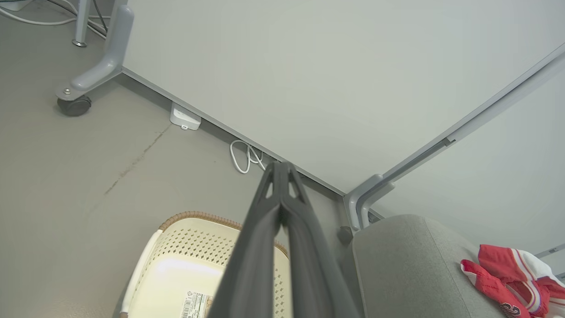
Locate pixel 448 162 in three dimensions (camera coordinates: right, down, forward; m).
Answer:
(0.624, 0.014, 0.818)

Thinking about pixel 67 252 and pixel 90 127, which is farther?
pixel 90 127

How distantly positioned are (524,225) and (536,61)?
2.897 feet

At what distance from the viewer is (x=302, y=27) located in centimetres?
55.7

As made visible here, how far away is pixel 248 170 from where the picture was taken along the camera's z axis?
805mm

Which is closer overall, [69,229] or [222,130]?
[69,229]

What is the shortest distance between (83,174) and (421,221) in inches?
32.83

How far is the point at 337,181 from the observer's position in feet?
3.017

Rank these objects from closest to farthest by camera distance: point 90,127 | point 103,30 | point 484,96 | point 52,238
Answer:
point 52,238 → point 90,127 → point 484,96 → point 103,30

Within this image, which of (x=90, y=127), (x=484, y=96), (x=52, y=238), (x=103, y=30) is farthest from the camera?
(x=103, y=30)

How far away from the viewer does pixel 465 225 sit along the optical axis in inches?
41.39

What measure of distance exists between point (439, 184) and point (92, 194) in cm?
112.5

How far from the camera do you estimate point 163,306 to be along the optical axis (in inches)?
16.82

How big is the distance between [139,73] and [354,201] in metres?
0.907

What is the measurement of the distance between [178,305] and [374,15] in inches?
30.50

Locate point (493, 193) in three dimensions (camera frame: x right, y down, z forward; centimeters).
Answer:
(88.4, 14.5, 89.5)

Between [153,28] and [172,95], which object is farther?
[172,95]

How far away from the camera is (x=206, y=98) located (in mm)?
705

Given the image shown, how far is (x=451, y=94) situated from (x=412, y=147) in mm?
211

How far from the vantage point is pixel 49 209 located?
41.6 centimetres

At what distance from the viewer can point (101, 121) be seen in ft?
1.932

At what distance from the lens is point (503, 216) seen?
985 mm

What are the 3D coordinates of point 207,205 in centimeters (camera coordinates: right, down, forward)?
(-20.6, 12.9, 63.1)
